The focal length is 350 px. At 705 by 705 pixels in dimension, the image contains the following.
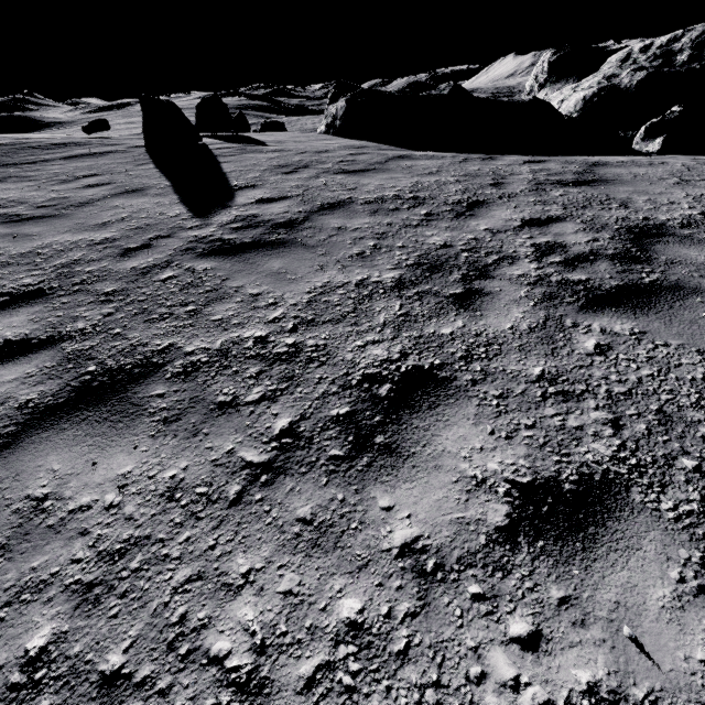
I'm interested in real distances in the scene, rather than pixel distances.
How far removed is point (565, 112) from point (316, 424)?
2027cm

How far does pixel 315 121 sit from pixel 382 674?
236ft

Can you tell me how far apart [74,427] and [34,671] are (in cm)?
132

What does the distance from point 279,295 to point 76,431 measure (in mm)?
1922

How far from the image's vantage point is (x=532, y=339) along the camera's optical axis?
2723 mm

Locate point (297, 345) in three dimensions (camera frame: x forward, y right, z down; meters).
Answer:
(2.82, -0.44, -0.06)

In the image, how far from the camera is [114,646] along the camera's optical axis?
1.37 meters

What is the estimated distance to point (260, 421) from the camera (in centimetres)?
222

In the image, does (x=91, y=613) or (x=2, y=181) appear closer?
(x=91, y=613)

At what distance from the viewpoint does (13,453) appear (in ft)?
6.96

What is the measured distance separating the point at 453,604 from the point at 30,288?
488 centimetres

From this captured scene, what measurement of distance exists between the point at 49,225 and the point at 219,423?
5509 mm

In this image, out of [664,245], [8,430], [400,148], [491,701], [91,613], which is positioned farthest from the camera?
[400,148]

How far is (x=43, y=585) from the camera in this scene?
1548mm

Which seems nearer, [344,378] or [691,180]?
[344,378]

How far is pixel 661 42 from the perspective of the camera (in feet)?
49.9

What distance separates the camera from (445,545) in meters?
1.59

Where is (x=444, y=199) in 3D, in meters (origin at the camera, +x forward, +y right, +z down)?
(5.54, 1.45, -2.40)

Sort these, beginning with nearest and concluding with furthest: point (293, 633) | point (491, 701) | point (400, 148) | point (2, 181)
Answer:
point (491, 701), point (293, 633), point (2, 181), point (400, 148)

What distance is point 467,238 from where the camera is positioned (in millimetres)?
4344

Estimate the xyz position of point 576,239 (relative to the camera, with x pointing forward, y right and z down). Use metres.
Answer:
(4.16, 2.64, -1.33)

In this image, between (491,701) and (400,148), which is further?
(400,148)

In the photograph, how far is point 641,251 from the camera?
12.5 feet
